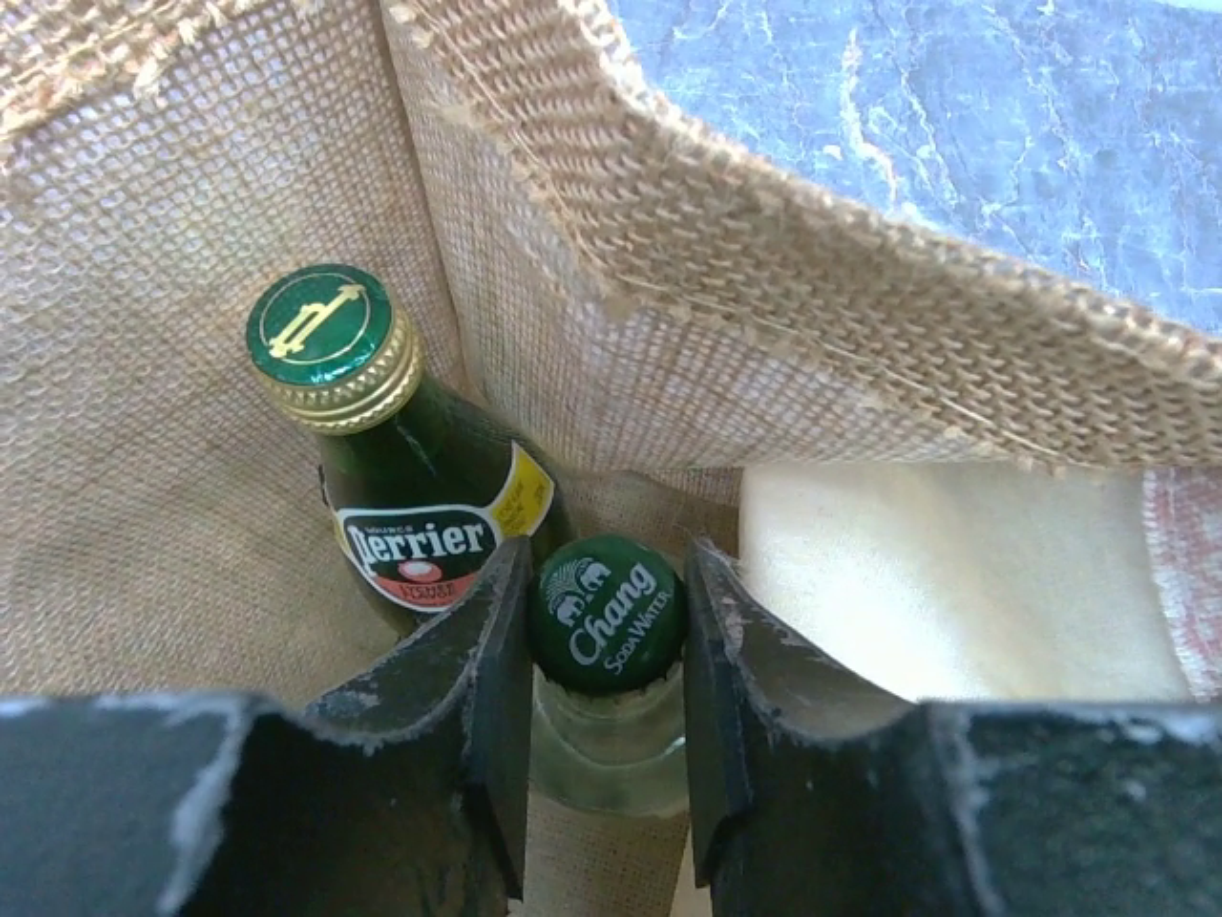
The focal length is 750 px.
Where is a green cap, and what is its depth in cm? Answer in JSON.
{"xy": [608, 616], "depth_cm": 12.0}
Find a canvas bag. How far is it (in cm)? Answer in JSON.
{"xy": [680, 314], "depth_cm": 9.0}
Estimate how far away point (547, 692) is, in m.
0.14
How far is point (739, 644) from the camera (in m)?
0.09
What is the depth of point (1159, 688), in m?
0.27
